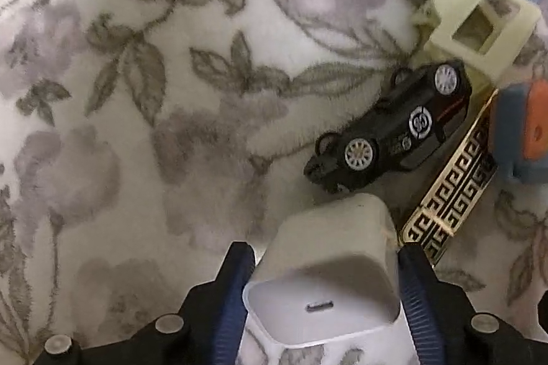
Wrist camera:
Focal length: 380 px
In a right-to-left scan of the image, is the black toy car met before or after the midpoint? before
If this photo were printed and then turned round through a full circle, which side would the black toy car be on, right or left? right
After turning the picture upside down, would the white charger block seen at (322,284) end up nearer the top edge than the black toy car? yes
